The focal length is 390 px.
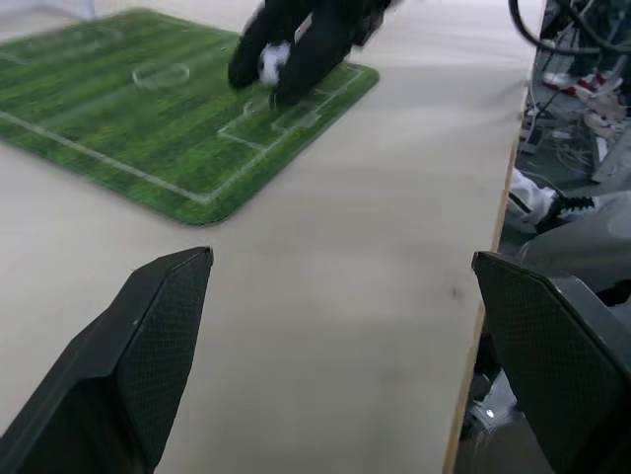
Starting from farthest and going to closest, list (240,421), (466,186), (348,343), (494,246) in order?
1. (466,186)
2. (494,246)
3. (348,343)
4. (240,421)

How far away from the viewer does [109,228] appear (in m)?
0.142

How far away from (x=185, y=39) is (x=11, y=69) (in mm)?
117

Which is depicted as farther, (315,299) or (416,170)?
(416,170)

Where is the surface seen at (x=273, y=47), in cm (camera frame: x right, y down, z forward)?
(-2.4, -10.9, 22.1)

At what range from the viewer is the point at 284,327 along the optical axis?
0.112m

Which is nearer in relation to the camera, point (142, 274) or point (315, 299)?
point (142, 274)

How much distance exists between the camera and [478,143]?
20.9 centimetres

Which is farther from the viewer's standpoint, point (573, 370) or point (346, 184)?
point (346, 184)

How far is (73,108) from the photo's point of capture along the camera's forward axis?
0.677 ft

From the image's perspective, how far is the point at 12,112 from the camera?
20.1 cm

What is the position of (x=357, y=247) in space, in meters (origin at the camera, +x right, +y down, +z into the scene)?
(0.015, 0.003, 0.142)

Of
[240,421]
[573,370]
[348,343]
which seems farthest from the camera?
[348,343]

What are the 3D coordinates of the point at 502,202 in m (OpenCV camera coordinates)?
(0.084, -0.016, 0.173)

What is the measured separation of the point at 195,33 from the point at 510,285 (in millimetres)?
318

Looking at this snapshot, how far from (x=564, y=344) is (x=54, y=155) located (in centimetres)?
20.2

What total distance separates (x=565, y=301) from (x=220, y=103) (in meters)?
0.201

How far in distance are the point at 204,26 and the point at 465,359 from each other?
0.332m

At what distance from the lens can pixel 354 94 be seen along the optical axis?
0.241m

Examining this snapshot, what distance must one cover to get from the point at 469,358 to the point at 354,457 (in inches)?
1.82

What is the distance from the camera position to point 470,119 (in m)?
0.229

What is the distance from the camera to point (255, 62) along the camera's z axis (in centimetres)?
22.4

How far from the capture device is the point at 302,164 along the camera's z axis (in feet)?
0.598
